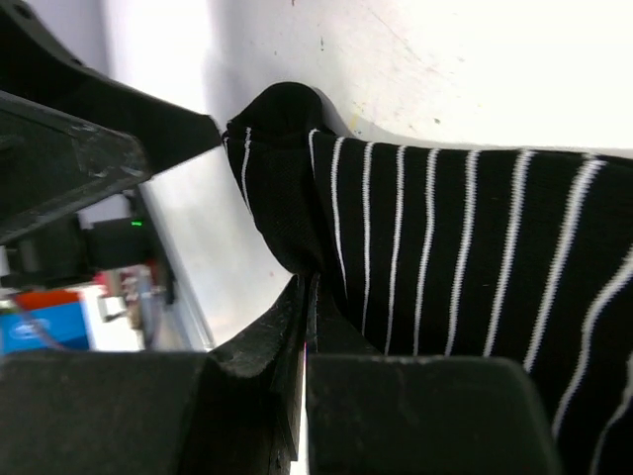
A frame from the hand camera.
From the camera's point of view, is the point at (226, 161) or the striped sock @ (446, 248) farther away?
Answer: The point at (226, 161).
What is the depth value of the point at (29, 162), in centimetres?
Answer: 11.4cm.
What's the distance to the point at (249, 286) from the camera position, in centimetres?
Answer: 23.6cm.
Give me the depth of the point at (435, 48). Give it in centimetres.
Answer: 9.3cm.
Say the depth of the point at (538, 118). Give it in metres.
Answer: 0.076m.
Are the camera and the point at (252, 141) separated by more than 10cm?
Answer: Yes.
